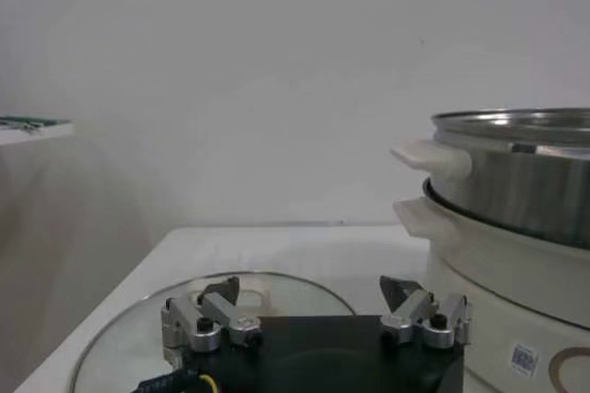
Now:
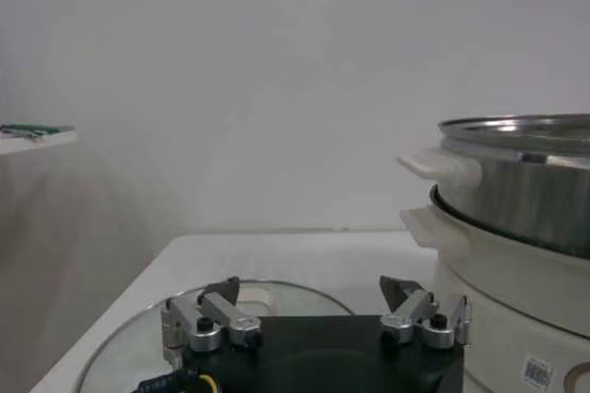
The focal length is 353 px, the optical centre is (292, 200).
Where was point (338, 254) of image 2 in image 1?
[334, 247]
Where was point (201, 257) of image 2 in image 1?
[198, 249]
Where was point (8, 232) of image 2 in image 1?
[5, 225]
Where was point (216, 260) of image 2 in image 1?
[213, 253]
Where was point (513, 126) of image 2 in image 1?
[505, 120]
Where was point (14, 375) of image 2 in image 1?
[12, 367]
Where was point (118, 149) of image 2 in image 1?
[115, 142]
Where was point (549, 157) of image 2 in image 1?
[539, 148]
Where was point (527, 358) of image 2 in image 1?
[514, 344]
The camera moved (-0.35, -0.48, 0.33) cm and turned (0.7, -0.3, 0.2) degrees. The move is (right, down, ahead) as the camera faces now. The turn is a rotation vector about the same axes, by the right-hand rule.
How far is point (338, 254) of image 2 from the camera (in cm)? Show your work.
Same point in image 1: (334, 247)
Lens distortion: small
Without the rotation = (334, 247) rotated by (-0.7, 0.3, -0.2) degrees = (336, 251)
Shift in y = 251 - 254 = -3 px, too small to triangulate
Depth ≈ 57.6 cm
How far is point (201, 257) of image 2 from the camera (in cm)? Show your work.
Same point in image 1: (198, 249)
Lens distortion: small
Without the rotation = (198, 249) rotated by (-0.7, 0.3, -0.2) degrees = (200, 254)
Shift in y = 254 - 257 = -3 px, too small to triangulate
Depth ≈ 58.3 cm
